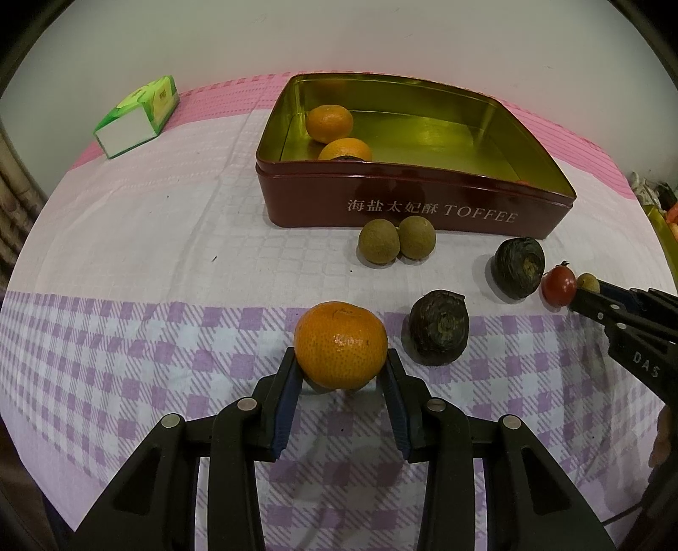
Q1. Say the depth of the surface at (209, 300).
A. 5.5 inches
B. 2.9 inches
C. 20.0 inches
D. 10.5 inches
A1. A

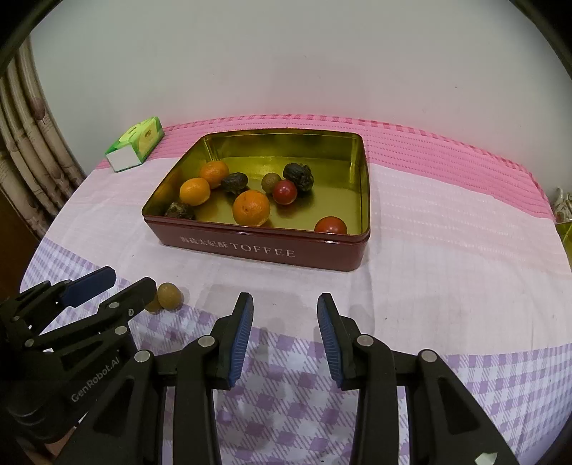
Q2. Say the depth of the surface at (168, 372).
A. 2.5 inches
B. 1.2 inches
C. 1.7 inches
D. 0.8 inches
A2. A

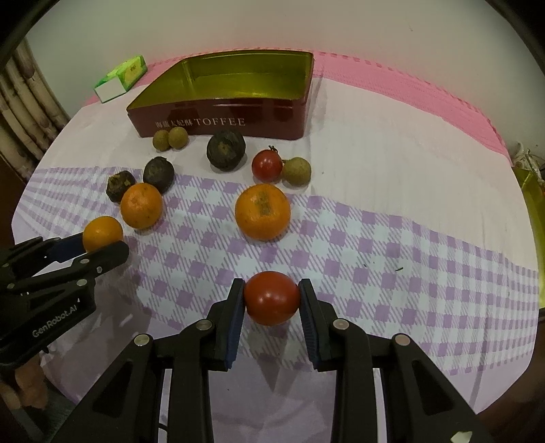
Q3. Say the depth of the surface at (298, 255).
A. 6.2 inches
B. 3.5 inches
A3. A

